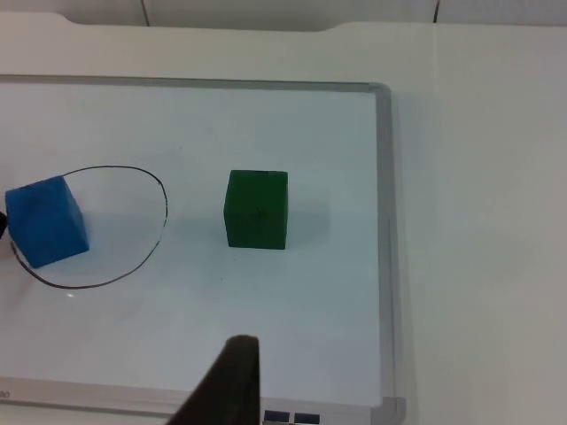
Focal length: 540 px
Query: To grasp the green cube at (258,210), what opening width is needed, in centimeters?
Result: about 5.1 cm
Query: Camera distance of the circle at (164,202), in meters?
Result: about 0.505 m
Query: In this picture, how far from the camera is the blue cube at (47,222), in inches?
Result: about 16.8 in
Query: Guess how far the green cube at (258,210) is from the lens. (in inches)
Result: about 16.7 in
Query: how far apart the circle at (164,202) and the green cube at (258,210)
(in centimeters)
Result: about 12.3 cm
